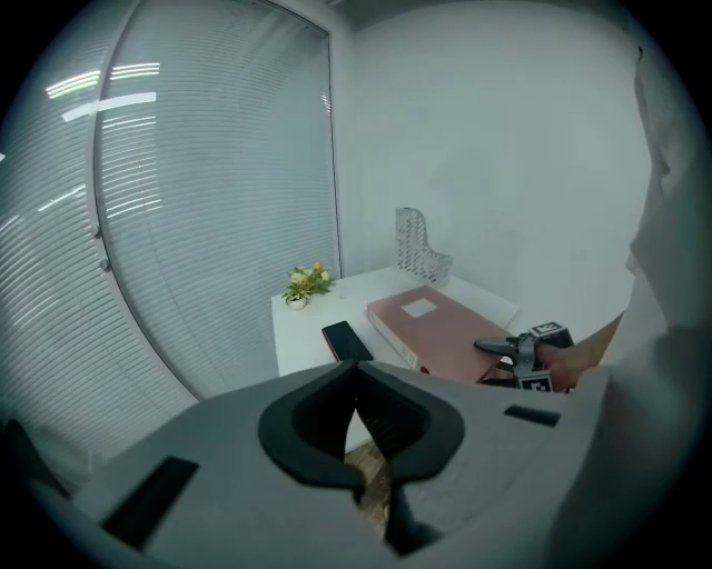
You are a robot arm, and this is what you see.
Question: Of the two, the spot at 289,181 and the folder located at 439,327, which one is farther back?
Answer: The spot at 289,181.

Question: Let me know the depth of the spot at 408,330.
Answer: 37.0 centimeters.

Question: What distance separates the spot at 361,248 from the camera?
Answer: 123.1 centimeters.

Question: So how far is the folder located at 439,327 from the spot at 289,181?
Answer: 86.5 centimeters.

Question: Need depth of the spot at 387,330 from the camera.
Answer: 39.5 centimeters.

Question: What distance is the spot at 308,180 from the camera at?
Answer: 79.0 centimeters.

